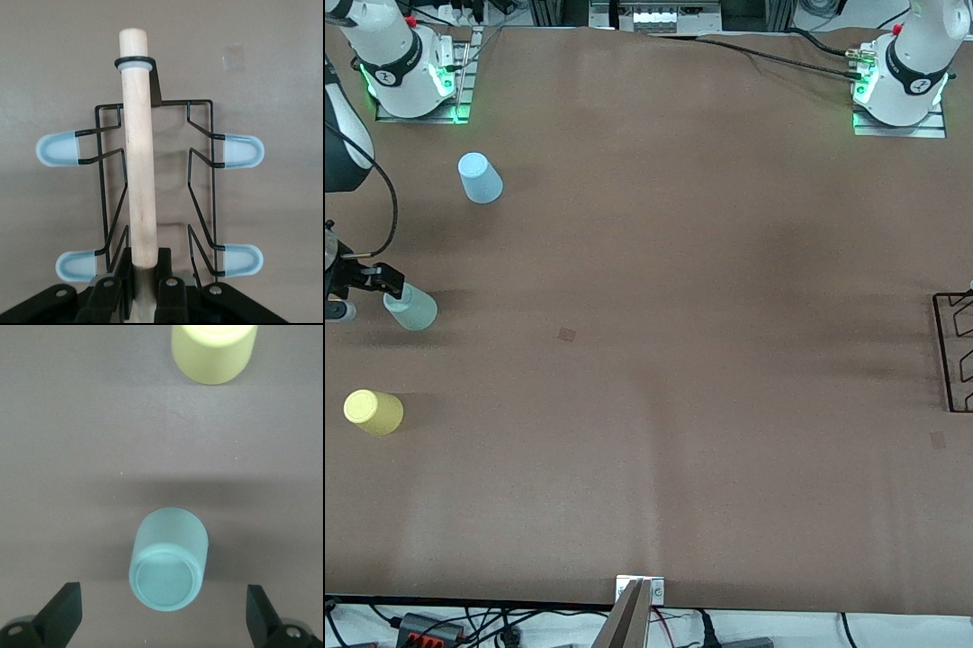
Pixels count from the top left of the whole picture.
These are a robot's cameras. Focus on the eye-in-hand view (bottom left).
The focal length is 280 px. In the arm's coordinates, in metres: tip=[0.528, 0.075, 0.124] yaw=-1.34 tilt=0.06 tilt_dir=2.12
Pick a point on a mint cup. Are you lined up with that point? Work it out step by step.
Mint cup: pixel (169, 559)
Where the gripper would land: (172, 563)
Gap right in the picture: about -0.002 m
Gap up in the picture: about 0.003 m
Picture right, in the arm's axes = (cos(yaw), sin(yaw)) = (cos(-1.34), sin(-1.34)) = (0.229, -0.973)
Picture up, in the arm's axes = (-sin(yaw), cos(yaw)) = (0.973, 0.229)
Move = gap right * picture right + gap up * picture up = -0.002 * (0.229, -0.973) + 0.003 * (0.973, 0.229) = (0.002, 0.003) m
Goal = tip + move = (0.528, 0.075) + (0.002, 0.003) = (0.530, 0.078) m
Distance to move = sqrt(0.002^2 + 0.003^2) = 0.004 m
Lined up (within 0.02 m)? 0.004 < 0.02, so yes
